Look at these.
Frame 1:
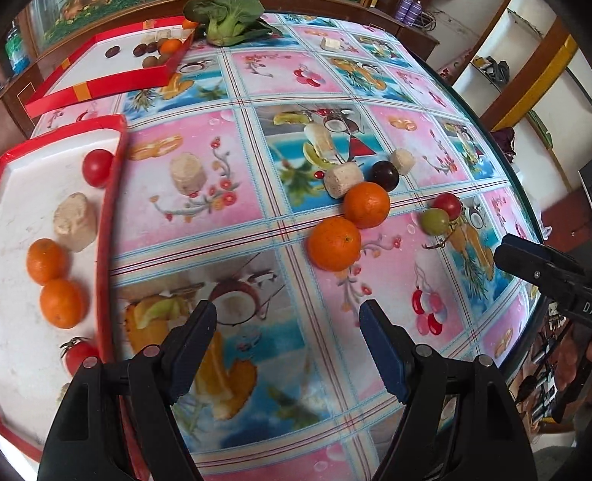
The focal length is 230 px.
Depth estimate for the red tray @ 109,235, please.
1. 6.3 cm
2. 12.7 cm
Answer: 2
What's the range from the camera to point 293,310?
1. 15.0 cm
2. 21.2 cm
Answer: 1
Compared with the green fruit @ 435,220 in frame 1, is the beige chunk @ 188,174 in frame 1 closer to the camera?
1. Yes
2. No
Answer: 1
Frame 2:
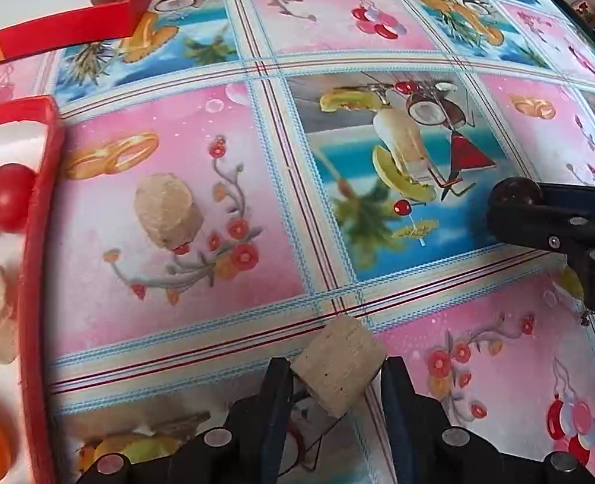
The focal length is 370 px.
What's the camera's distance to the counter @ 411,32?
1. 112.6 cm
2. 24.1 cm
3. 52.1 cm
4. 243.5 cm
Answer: 2
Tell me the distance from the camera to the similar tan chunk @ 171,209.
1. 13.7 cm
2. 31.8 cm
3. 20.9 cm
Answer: 1
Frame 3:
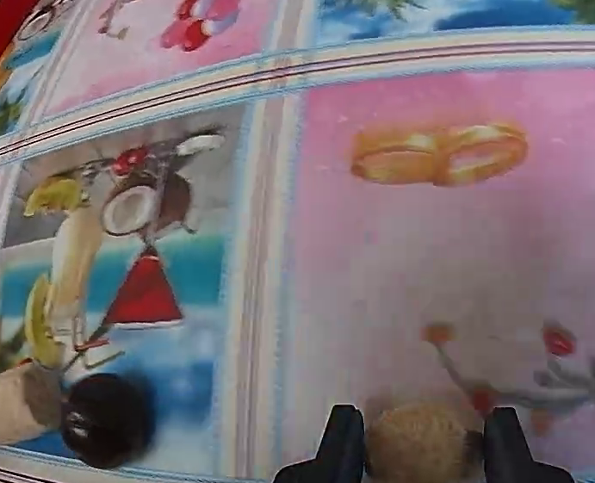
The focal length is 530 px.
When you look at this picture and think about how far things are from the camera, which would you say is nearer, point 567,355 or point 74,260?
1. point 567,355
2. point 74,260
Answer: 1
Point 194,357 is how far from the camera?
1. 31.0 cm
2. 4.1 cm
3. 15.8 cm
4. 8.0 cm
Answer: 3
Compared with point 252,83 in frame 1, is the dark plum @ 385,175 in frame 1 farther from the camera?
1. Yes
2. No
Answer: 2
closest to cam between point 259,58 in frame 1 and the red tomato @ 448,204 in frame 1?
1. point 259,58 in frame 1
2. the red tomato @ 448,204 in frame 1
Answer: 2
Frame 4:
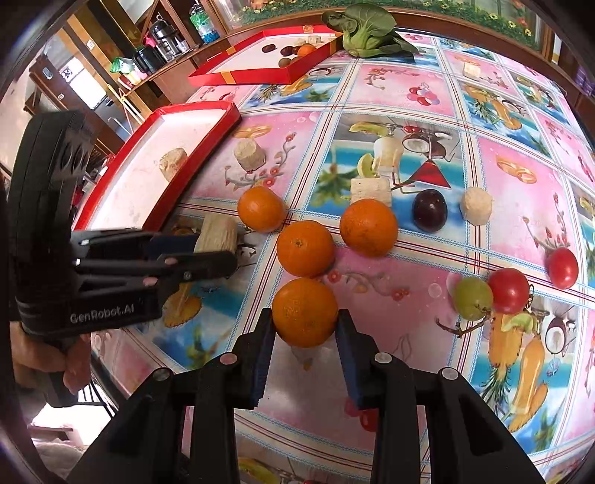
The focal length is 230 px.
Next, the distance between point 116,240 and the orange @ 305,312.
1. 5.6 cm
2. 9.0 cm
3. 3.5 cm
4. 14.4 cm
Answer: 4
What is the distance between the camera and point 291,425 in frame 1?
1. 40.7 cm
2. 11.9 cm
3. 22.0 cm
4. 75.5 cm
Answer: 2
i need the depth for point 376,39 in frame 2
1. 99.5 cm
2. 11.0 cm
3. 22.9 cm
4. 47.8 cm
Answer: 3
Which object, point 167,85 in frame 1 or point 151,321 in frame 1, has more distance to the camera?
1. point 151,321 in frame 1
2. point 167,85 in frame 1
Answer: 2
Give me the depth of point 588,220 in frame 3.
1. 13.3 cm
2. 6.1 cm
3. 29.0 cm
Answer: 1
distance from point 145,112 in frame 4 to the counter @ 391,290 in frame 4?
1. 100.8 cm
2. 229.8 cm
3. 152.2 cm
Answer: 2
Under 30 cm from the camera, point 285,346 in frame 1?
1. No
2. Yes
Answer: 2
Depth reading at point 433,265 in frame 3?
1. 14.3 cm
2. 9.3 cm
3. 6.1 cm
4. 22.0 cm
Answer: 1
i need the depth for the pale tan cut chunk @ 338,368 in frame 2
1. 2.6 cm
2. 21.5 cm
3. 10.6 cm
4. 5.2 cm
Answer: 3
